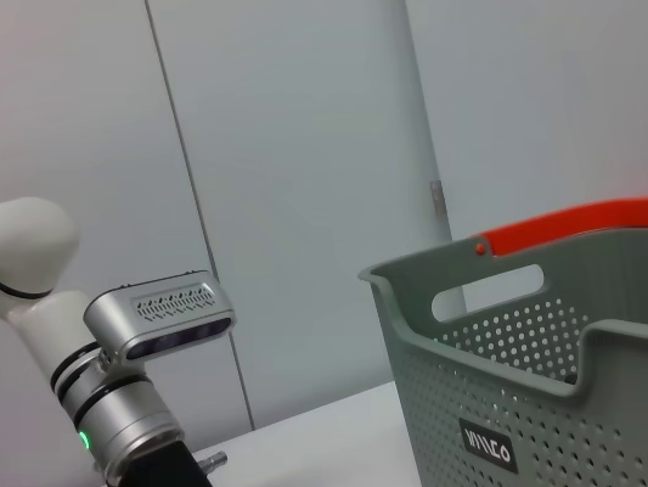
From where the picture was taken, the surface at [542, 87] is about 727 mm away.
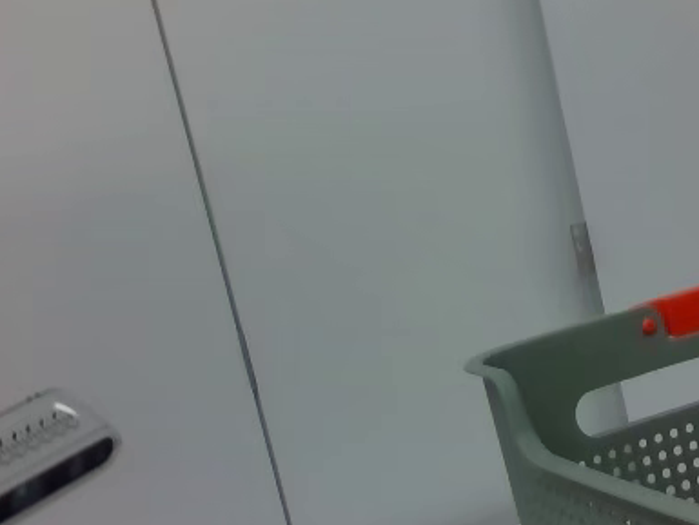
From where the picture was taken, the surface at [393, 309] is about 891 mm away.
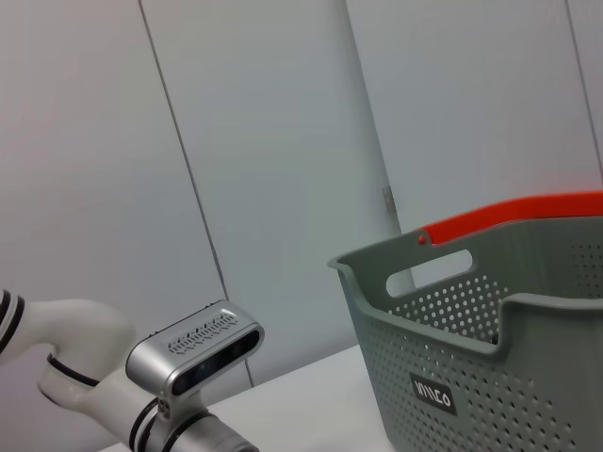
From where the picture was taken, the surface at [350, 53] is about 910 mm away.
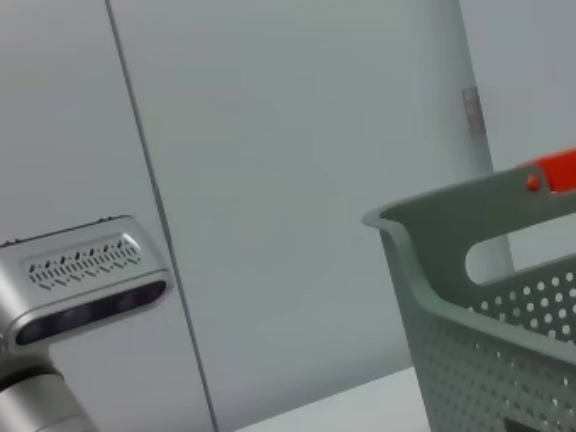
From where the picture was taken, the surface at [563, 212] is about 629 mm away.
